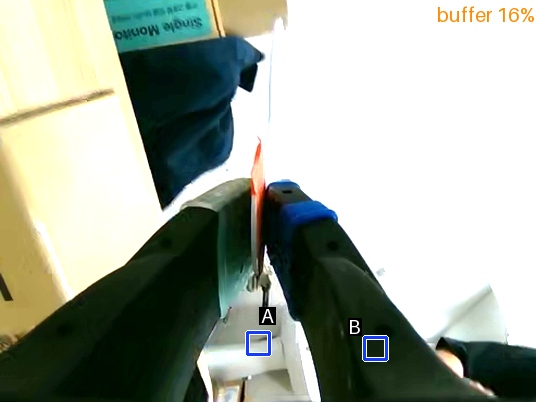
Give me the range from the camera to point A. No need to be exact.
The depth at point A is 8 feet.
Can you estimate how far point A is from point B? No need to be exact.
In the real scene, point B and point A are separated by 8 feet, point to point.
